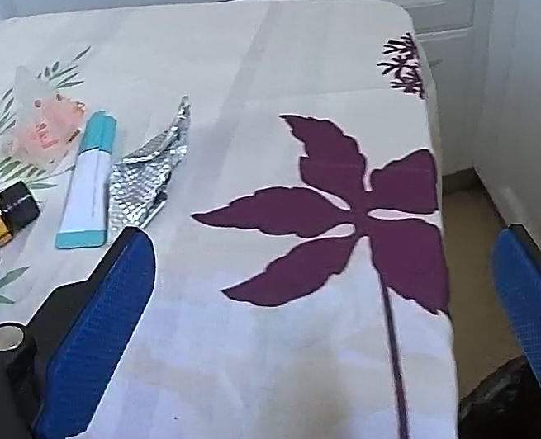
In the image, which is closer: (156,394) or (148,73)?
(156,394)

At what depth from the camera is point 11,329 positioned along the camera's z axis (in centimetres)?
8.4

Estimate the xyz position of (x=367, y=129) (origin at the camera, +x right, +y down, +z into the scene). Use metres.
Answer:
(0.049, -0.045, 0.251)

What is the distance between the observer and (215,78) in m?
0.305

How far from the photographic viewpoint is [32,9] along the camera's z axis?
61.3cm

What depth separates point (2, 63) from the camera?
366 mm

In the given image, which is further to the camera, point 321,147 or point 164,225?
point 321,147

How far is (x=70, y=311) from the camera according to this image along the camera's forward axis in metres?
0.092

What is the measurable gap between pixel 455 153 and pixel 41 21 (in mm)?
750

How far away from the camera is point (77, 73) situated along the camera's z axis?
33.4 cm

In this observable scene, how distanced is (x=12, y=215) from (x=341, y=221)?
0.152 metres

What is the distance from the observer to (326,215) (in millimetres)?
215

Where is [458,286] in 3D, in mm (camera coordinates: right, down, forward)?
(314, 125, 826)

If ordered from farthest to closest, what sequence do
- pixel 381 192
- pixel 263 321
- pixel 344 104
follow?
pixel 344 104
pixel 381 192
pixel 263 321

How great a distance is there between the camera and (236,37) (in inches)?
13.43

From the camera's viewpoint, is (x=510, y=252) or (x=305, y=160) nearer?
(x=510, y=252)

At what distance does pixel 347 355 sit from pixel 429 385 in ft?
0.097

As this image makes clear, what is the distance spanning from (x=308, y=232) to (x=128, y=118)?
0.139m

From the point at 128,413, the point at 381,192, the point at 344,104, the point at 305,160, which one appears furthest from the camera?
the point at 344,104

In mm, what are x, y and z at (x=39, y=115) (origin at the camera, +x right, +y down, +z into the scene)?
(-124, -49, 249)

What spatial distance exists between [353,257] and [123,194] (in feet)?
0.344

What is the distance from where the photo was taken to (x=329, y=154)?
24.3 cm

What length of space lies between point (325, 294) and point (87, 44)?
0.957 feet
